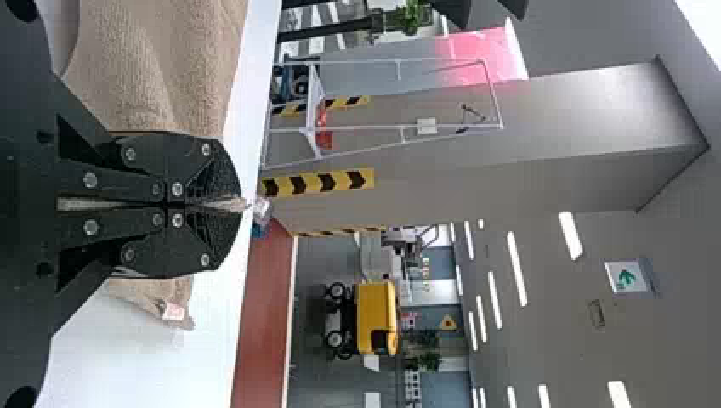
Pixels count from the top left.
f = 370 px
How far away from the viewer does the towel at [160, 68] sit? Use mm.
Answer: Roughly 345mm.
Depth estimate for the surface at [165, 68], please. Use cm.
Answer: 35.4cm from the camera.
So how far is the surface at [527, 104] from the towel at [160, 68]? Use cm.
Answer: Roughly 240.5cm in a straight line.
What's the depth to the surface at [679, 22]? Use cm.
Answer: The camera is 217.6cm from the surface at [679, 22].
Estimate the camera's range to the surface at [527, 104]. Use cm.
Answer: Roughly 235.1cm.
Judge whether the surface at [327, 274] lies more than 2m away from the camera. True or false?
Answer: true
